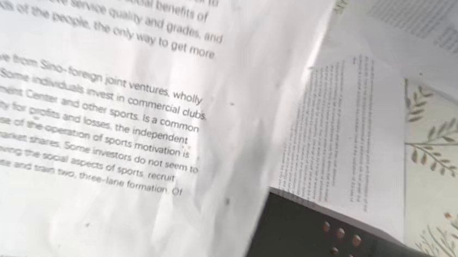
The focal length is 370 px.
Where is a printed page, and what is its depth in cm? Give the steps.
Pixel: (341, 171)
Edge pixels: (336, 212), (385, 65)
Apparent size = sqrt((385 - 336)^2 + (212 - 65)^2) = 155 px
Real size: about 13.3 cm
Depth = focal length * real size / apparent size = 370 * 13.3 / 155 = 31.7 cm
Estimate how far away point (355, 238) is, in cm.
28.4
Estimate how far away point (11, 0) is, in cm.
11.4
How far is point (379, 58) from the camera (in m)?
0.340
